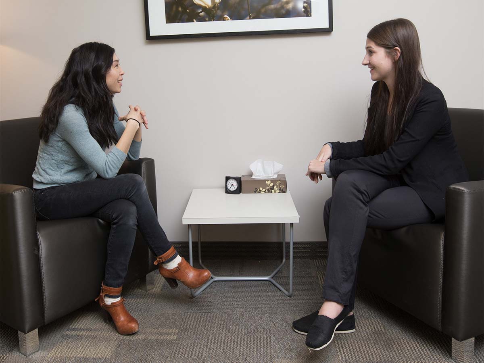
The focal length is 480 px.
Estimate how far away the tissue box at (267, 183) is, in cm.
238.1
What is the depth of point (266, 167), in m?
2.443
